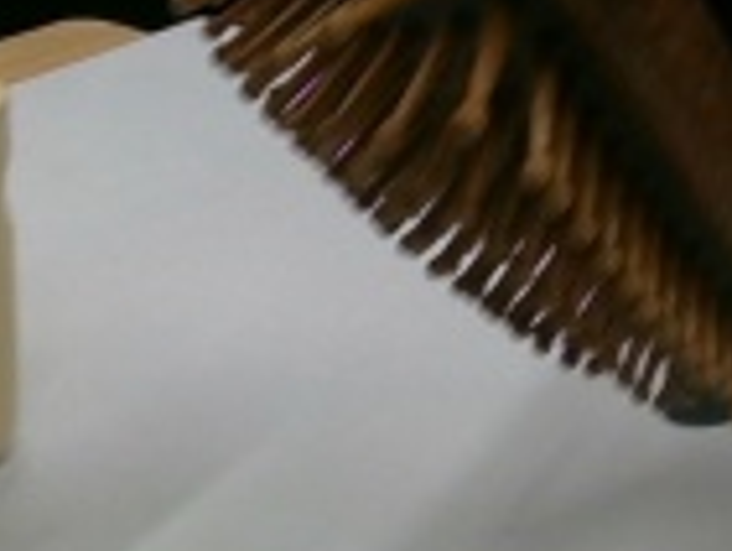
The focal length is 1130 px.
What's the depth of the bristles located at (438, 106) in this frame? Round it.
16 cm.
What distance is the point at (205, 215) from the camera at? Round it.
47 cm.
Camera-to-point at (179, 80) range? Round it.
61 cm.
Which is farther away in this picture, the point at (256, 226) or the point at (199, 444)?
The point at (256, 226).
